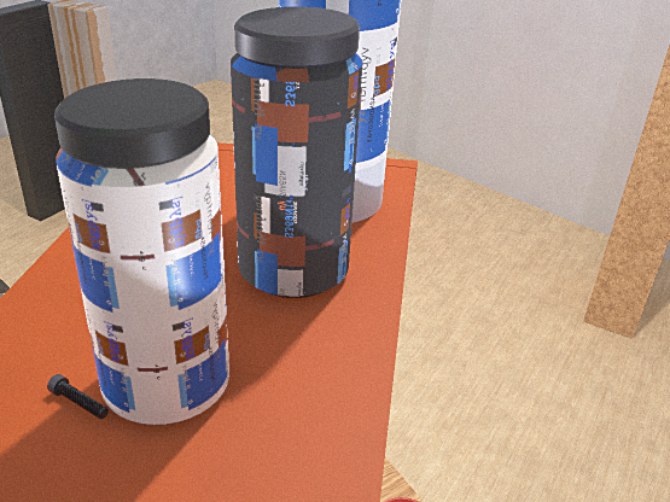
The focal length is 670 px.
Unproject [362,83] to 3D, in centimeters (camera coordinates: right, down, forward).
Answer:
(1.7, -10.2, 40.8)

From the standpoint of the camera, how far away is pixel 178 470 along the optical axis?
0.281 m

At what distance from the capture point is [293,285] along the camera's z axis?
1.227 ft

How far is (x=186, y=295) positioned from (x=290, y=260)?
10.8 centimetres

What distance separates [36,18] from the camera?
8.194ft

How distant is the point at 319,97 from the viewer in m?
0.316

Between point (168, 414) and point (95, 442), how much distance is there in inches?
1.38

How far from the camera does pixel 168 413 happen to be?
0.955ft

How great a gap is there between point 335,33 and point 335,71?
0.058ft

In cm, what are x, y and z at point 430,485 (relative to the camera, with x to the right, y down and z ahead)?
(25.0, 62.2, 180.9)

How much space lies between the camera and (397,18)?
0.408 metres

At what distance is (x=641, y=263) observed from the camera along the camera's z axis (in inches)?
87.74

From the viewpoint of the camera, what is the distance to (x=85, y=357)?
1.098 ft

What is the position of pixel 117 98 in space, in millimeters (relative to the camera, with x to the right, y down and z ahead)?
(-83, -58, 245)

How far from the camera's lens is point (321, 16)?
335 millimetres
